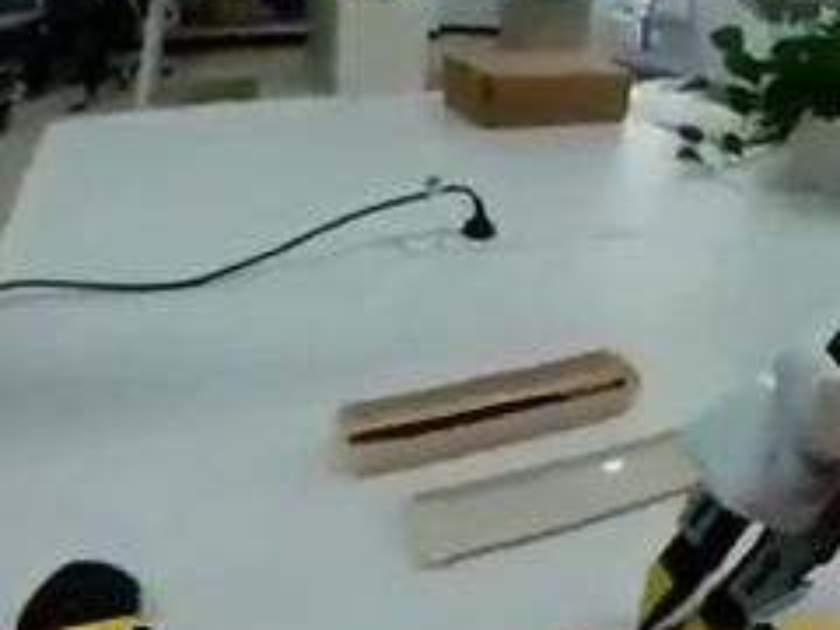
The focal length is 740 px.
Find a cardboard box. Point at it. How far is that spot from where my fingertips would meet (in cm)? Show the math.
Where the fingertips would meet: pixel (472, 580), depth ≈ 12.4 cm
Cardboard box: pixel (498, 92), depth ≈ 115.8 cm
Ahead = object depth − fingertip depth = 115.8 − 12.4 = 103.4 cm
Right of the fingertips ≈ 2.2 cm
Down from the fingertips ≈ -37.3 cm
Total distance = √(ahead² + right² + down²) = √(103.4² + 2.2² + (-37.3)²) = 109.9 cm
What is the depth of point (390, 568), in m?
0.42
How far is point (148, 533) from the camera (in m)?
0.41
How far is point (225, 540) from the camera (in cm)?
42.0
